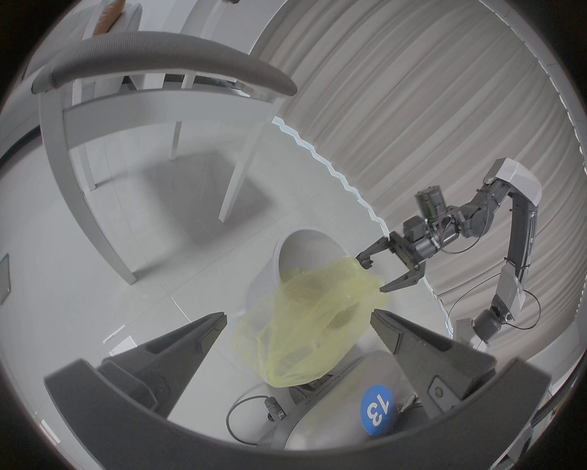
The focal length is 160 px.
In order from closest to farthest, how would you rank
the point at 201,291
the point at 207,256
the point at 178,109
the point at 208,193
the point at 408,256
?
the point at 178,109 < the point at 408,256 < the point at 201,291 < the point at 207,256 < the point at 208,193

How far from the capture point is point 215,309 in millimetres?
365

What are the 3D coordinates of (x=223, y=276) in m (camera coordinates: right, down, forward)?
(-0.202, 0.117, 0.422)

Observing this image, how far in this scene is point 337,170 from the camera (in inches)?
54.95

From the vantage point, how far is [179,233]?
0.41 metres

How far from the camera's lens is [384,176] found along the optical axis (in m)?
1.19

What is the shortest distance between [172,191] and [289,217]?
0.48 metres

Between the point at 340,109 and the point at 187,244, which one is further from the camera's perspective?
the point at 340,109

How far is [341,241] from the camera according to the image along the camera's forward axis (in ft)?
2.79

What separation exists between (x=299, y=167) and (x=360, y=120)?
2.320 ft

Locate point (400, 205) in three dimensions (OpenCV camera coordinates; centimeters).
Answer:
(92.5, -26.5, 121.1)

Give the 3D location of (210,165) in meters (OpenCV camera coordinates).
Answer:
(-0.367, -0.308, 0.613)

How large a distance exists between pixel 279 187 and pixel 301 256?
0.48 m

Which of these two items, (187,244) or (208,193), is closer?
(187,244)

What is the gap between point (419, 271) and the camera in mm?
230

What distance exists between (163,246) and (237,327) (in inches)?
11.87

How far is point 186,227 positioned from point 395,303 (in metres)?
1.15

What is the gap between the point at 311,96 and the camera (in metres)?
1.17

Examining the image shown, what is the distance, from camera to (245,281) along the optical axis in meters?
0.45

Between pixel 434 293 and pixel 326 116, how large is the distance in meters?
2.11

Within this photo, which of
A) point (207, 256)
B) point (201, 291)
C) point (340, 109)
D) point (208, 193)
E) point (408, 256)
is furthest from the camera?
point (340, 109)

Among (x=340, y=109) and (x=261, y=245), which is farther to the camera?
(x=340, y=109)

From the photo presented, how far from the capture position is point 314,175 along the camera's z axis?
1.13 metres
